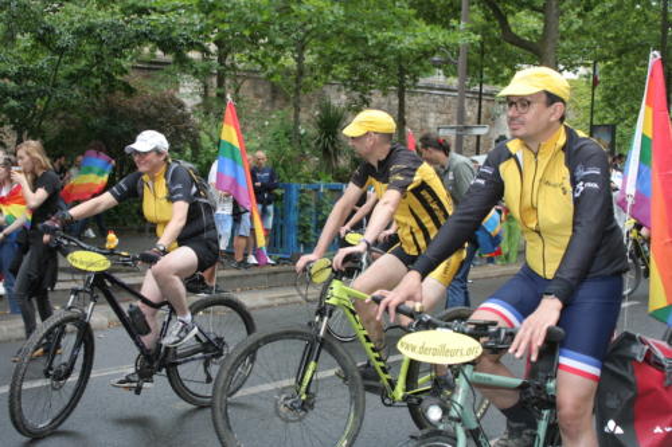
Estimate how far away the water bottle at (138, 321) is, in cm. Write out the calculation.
Edge pixels: (131, 304), (144, 336)
Actual size ≈ 21.9 cm
Size in pixels = √((144 − 131)² + (336 − 304)²) = 35 px
Focal length ≈ 830 px
Depth = focal length × actual size ÷ size in pixels = 830 × 21.9 ÷ 35 = 519.3 cm
